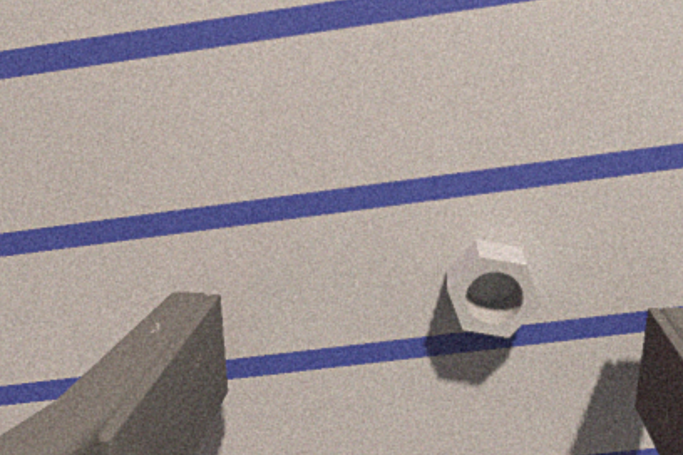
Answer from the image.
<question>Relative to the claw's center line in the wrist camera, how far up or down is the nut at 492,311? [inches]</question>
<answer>Up 0.2 inches</answer>
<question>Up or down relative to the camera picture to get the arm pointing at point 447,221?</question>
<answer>Up</answer>
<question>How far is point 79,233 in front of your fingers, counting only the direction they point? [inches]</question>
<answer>~0.2 inches</answer>
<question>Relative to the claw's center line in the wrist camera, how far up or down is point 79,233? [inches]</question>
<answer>Up 0.7 inches</answer>
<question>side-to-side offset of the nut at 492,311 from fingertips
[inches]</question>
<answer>Right 0.4 inches</answer>
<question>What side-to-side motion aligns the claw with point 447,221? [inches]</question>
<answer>Right 0.1 inches</answer>
